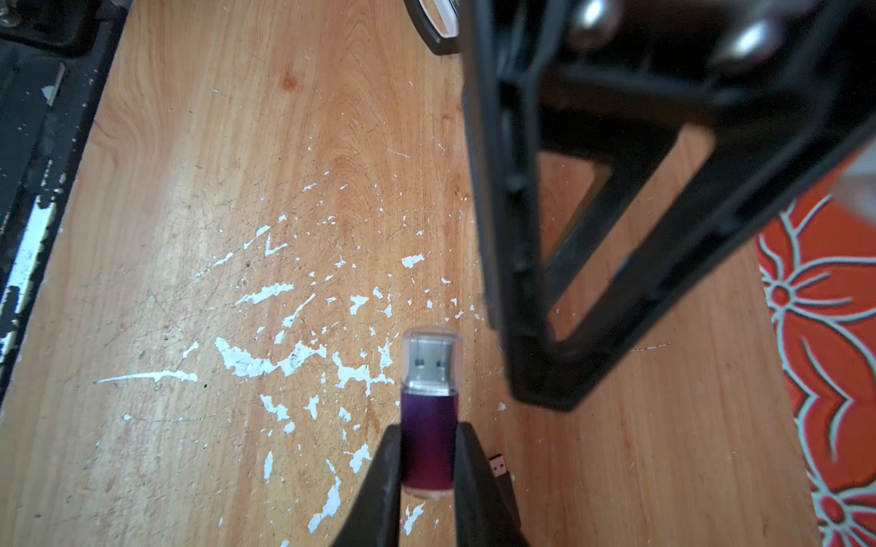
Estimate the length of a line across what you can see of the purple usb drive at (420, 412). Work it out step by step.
Real size ~ 1.7 cm
Edge pixels: (400, 412), (457, 413)
Apparent size = sqrt((457 - 400)**2 + (413 - 412)**2) = 57 px
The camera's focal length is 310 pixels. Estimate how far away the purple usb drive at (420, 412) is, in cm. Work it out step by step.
Distance from the camera = focal length * real size / apparent size = 310 * 1.7 / 57 = 9.2 cm
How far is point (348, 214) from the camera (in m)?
0.254
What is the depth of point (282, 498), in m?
0.200
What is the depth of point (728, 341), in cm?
36.3
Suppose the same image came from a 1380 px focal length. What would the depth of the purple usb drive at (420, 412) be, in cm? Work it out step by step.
Distance from the camera = focal length * real size / apparent size = 1380 * 1.7 / 57 = 41.2 cm
